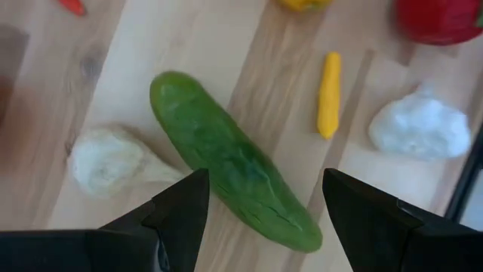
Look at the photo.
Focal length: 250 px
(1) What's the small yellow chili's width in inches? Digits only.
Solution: 0.6
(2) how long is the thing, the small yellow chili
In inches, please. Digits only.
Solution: 2.6
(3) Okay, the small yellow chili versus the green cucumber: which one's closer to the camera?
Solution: green cucumber
